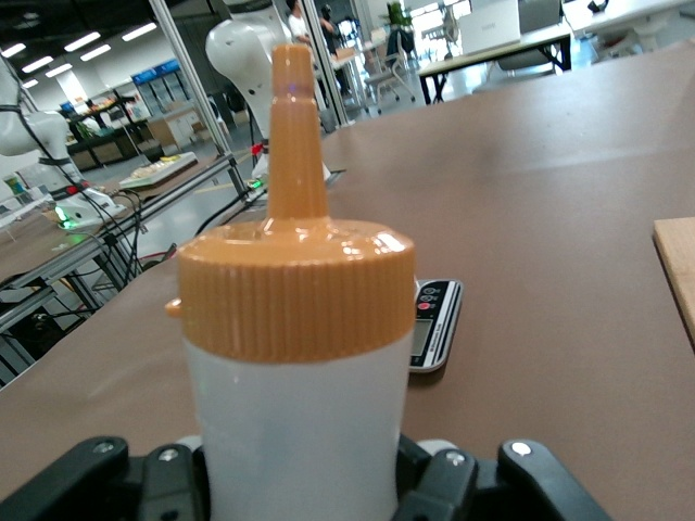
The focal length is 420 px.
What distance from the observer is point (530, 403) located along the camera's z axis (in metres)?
0.35

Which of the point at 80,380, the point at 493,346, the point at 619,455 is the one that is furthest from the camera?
the point at 80,380

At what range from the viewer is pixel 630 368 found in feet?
1.14

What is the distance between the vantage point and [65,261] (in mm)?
1310

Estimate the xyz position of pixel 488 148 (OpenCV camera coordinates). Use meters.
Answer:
(0.305, -0.253, 0.927)

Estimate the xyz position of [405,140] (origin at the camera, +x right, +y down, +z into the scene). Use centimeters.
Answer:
(15.5, -34.2, 117.7)

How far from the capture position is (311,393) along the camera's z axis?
7.6 cm

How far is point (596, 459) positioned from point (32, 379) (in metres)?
0.74

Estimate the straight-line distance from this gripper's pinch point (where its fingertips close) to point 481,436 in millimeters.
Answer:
222

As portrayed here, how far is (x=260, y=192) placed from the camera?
42.57 inches

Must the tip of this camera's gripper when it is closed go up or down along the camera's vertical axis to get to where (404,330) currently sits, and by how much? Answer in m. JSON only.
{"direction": "up", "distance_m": 0.046}

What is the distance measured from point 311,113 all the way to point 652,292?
0.45 metres

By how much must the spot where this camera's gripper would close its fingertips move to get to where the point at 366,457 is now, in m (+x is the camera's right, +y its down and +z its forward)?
(0.014, -0.018, -0.075)

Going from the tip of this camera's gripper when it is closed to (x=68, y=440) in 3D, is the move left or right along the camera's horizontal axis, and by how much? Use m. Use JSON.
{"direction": "left", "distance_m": 0.318}

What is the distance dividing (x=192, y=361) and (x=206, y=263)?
0.02 meters

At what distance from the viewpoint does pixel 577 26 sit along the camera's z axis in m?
2.21

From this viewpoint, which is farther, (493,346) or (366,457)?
(493,346)

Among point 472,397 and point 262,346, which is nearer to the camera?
point 262,346

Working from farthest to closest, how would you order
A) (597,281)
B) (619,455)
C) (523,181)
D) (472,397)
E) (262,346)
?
(523,181), (597,281), (472,397), (619,455), (262,346)

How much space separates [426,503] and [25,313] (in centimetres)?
152.6

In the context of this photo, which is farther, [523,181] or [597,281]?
[523,181]

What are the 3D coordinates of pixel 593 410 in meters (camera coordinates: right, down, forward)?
(0.191, 0.116, 0.326)

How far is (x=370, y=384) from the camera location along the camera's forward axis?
0.271 ft

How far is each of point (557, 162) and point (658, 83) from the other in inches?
18.10

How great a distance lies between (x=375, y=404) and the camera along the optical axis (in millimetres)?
85

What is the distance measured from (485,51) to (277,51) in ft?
8.79

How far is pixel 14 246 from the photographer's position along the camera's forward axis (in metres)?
1.58
